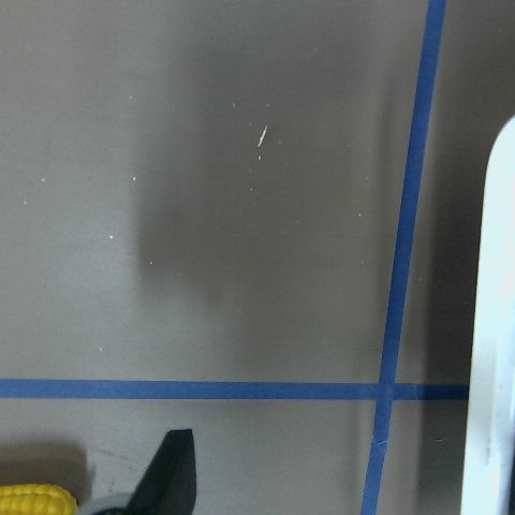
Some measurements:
Report the handle near x=504, y=291's offset above or below the gripper's aim line in the end effector's frame.
5.3 centimeters up.
Would a move to the left bring the gripper in line with the handle near x=504, y=291?
No.
